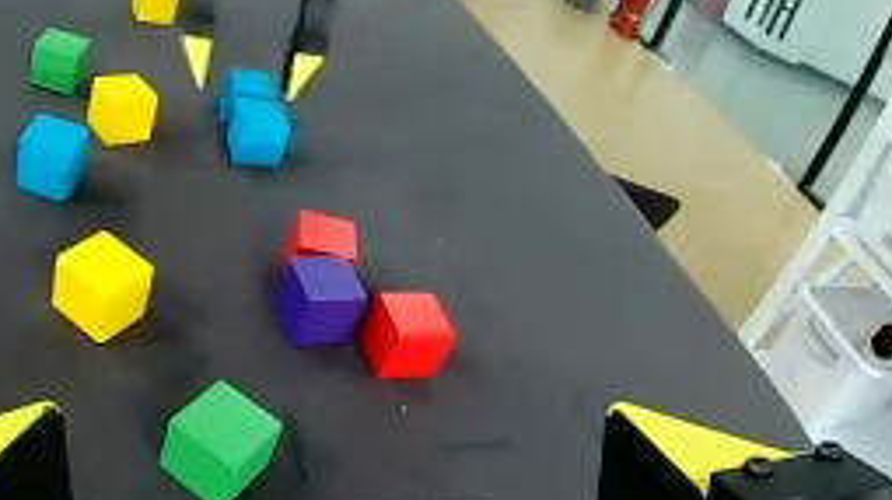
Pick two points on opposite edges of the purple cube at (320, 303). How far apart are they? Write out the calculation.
Actual size ~ 4.1 cm
Opposite edges: (320, 256), (320, 344)
Size in the image = 344 - 256 = 88 px
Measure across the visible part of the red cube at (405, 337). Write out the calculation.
Actual size ~ 4.2 cm
Opposite edges: (362, 337), (452, 337)
Size in the image = 452 - 362 = 90 px
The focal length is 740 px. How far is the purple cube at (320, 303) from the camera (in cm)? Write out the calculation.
Depth = focal length * actual size / size in the image = 740 * 4.1 / 88 = 34.5 cm
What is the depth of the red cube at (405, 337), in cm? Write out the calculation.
Depth = focal length * actual size / size in the image = 740 * 4.2 / 90 = 34.5 cm
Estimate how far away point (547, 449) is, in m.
0.33
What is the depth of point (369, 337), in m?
0.34
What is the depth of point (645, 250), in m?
0.54
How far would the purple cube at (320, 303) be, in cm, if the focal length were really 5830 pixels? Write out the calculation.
Depth = focal length * actual size / size in the image = 5830 * 4.1 / 88 = 271.6 cm
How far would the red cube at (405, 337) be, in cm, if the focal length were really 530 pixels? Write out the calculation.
Depth = focal length * actual size / size in the image = 530 * 4.2 / 90 = 24.7 cm
